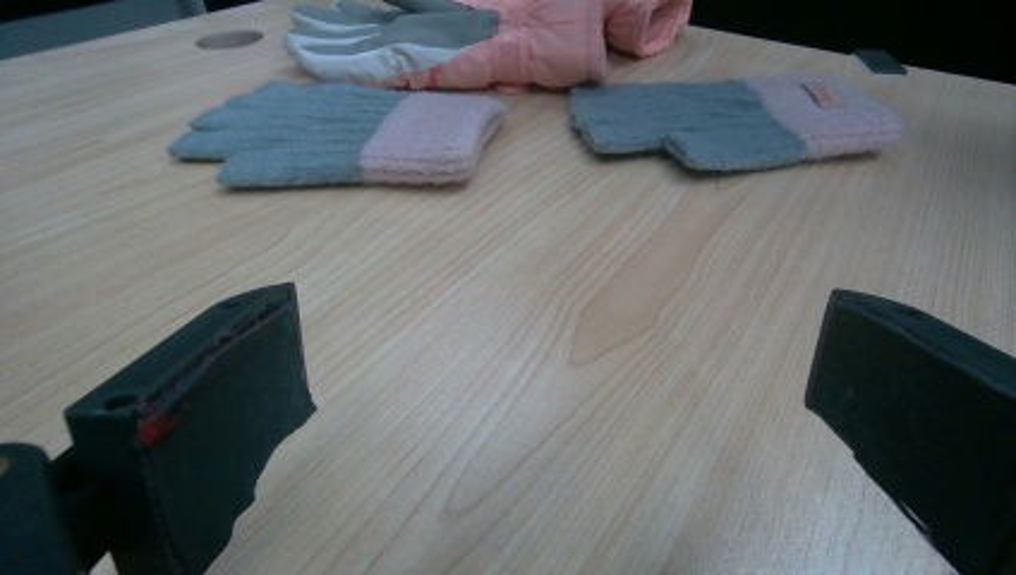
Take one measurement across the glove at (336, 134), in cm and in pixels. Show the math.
Real size ≈ 15.8 cm
Opposite edges: (183, 134), (492, 134)
Apparent size = 492 − 183 = 309 px
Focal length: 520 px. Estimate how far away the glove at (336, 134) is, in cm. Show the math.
Distance from the camera = focal length × real size ÷ apparent size = 520 × 15.8 ÷ 309 = 26.6 cm
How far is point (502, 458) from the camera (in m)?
0.137
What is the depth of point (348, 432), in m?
0.143
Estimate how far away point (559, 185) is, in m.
0.242
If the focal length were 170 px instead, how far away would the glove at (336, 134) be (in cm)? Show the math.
Distance from the camera = focal length × real size ÷ apparent size = 170 × 15.8 ÷ 309 = 8.7 cm
